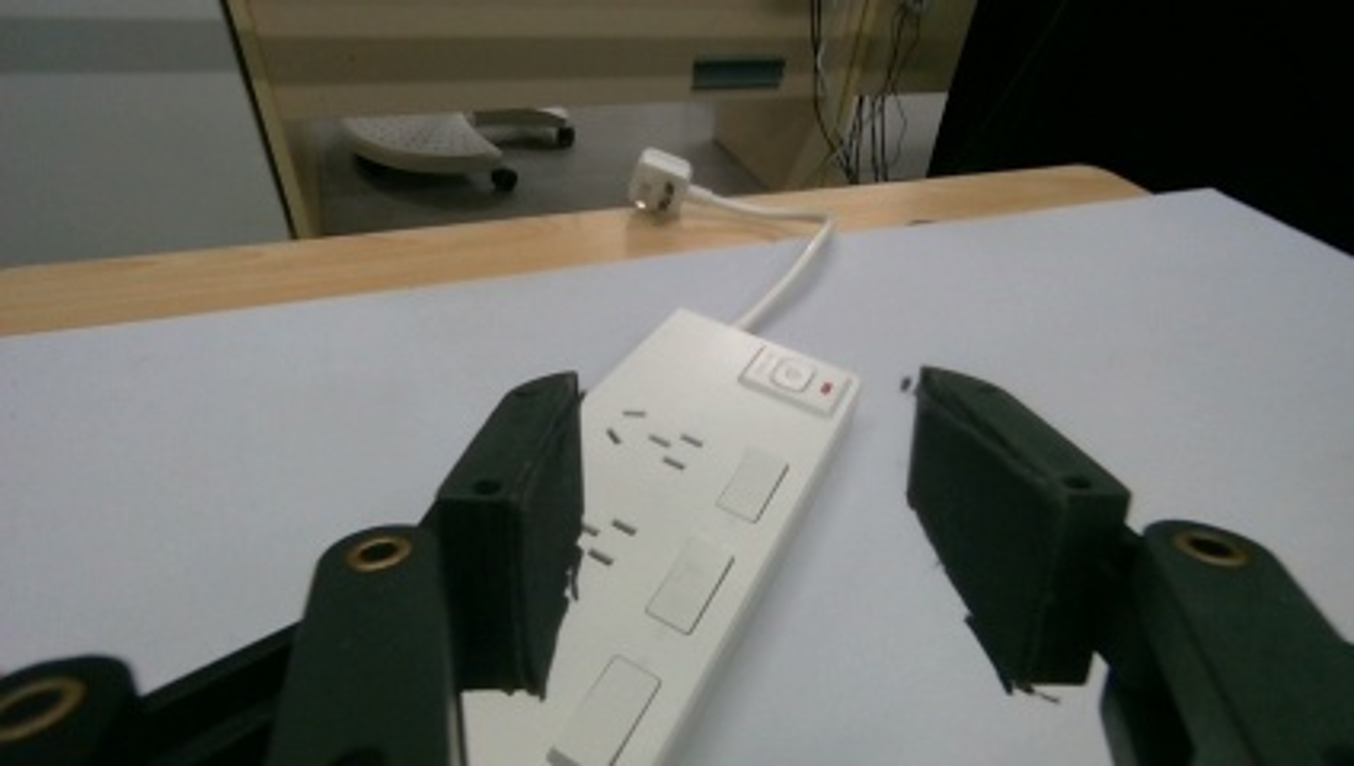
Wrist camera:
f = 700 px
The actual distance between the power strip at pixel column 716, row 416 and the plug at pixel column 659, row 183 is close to 9.3in.
